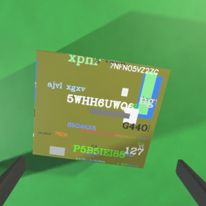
Checking: how far is the box located at column 96, row 108 from my camera right now (cm)? Format: JSON
=> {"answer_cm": 18.9}
Say which is nearer to the lens: the spot at column 81, row 79 or the spot at column 103, row 172. Format: JSON
=> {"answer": "spot at column 81, row 79"}
Between the spot at column 51, row 148 and the spot at column 31, row 155, what's closest to the camera? Format: JSON
=> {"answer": "spot at column 51, row 148"}
Straight-line distance, the box located at column 96, row 108 to the spot at column 103, row 172 (cm)? Format: JSON
=> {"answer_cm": 19.1}
How far is the spot at column 120, row 69 from me, looking through this camera (cm)? Format: JSON
=> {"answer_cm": 17.6}
how far away is the spot at column 113, row 72 from the spot at column 51, row 148
Answer in cm. Format: JSON
=> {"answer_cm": 13.4}
Can you tell how far the spot at column 113, row 72 is from the camera (cm)? Format: JSON
=> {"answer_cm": 17.7}
Straight-line distance, the spot at column 31, row 155 to the spot at column 81, row 79 (cm)? Format: JSON
=> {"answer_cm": 22.0}
